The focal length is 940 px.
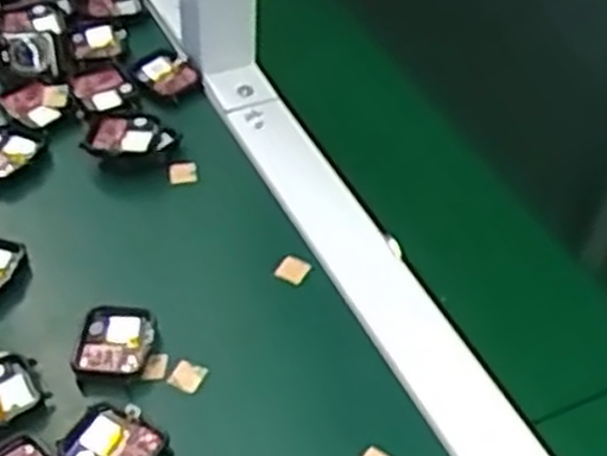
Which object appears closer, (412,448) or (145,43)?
(412,448)

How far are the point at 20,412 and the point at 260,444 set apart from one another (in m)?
0.115

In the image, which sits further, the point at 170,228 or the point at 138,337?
the point at 170,228

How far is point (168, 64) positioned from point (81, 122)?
0.238 ft

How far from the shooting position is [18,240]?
535 mm

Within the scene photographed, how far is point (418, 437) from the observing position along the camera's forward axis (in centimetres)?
44.9

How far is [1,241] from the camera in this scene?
52.4 cm

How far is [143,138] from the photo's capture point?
58.0 centimetres

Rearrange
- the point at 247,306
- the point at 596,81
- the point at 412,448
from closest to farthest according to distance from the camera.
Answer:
1. the point at 412,448
2. the point at 247,306
3. the point at 596,81

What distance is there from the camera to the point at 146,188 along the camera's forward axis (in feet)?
1.893

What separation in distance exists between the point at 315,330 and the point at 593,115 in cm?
50.0

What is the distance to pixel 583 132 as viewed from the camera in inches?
35.39

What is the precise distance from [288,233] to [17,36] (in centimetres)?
24.5

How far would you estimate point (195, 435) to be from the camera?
0.459 meters

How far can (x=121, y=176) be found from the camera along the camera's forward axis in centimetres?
57.9

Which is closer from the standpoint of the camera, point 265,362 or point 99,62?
point 265,362

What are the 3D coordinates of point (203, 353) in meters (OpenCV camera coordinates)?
(-0.052, 0.065, 0.488)

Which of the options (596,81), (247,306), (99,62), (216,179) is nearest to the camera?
(247,306)

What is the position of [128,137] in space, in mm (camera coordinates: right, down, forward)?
(-106, -55, 579)

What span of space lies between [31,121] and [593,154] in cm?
55.0

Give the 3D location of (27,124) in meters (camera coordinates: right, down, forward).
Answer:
(-0.172, -0.065, 0.597)

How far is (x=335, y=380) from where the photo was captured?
1.551 ft

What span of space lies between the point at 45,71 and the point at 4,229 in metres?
0.136
